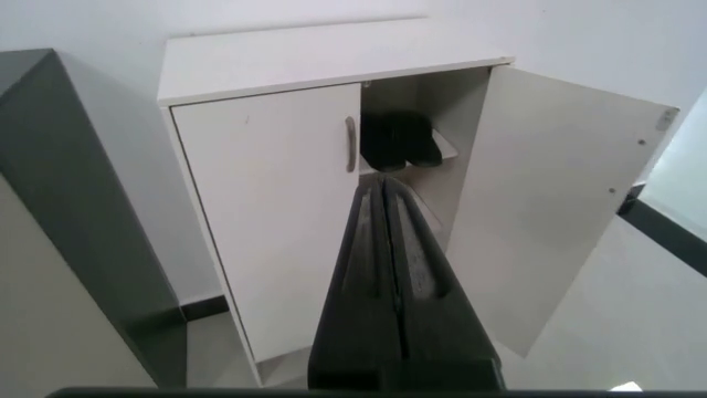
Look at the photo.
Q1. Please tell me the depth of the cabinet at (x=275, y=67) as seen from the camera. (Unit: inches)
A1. 17.2

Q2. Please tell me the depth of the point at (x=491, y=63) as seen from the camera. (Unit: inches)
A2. 18.6

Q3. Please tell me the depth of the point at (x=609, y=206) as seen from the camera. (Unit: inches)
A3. 17.9

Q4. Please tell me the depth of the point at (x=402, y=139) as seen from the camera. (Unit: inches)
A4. 24.0

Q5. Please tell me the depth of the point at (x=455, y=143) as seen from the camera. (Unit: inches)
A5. 24.3

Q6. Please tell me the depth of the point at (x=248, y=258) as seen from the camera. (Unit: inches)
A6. 21.2

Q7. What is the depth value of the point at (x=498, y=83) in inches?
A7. 19.5

